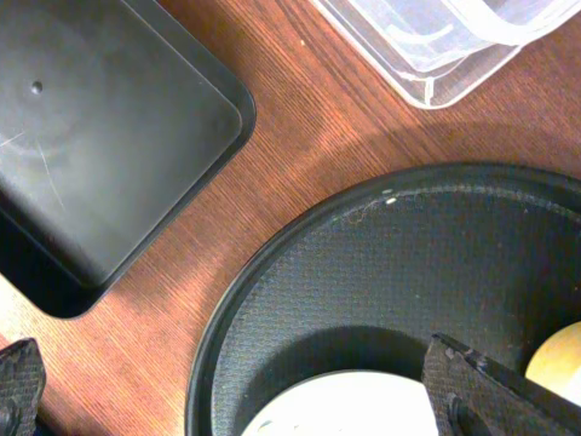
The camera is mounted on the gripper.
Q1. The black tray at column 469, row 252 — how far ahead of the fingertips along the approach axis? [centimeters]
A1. 15.6 centimeters

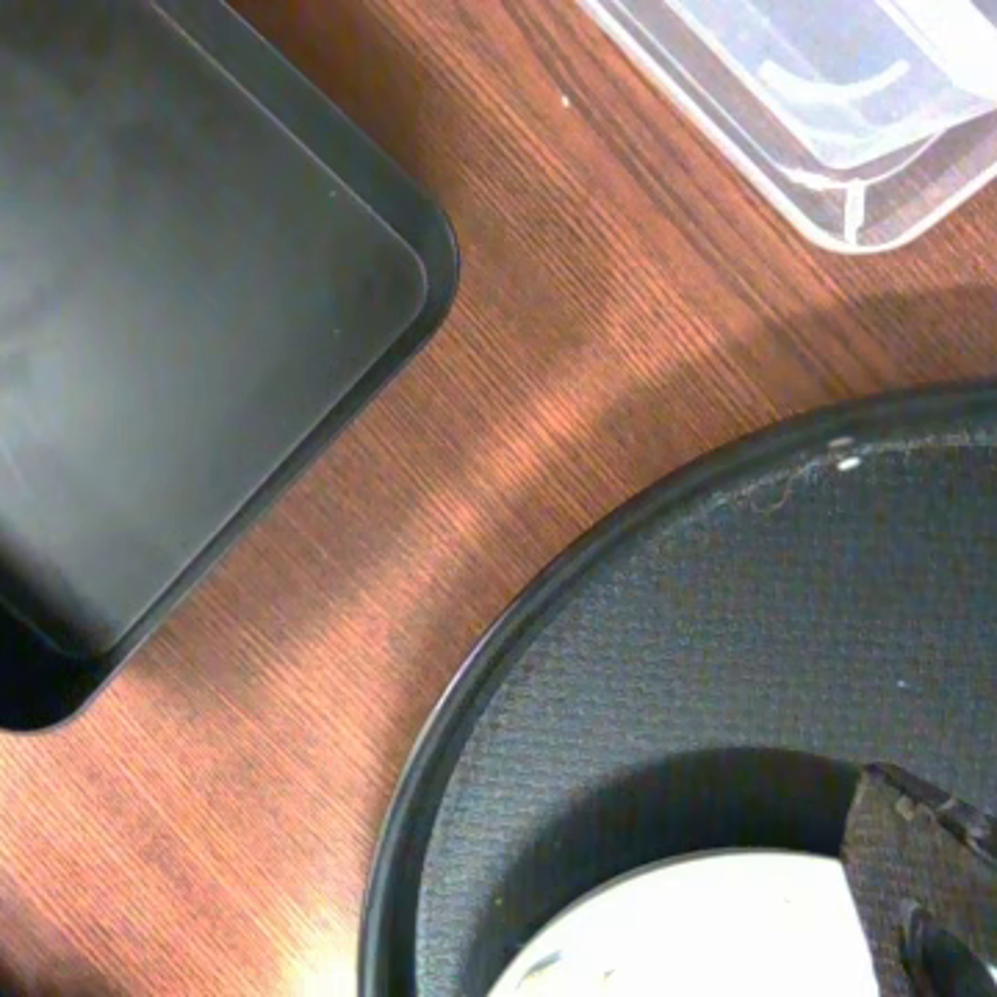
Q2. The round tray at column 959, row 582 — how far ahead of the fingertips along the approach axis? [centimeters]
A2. 15.6 centimeters

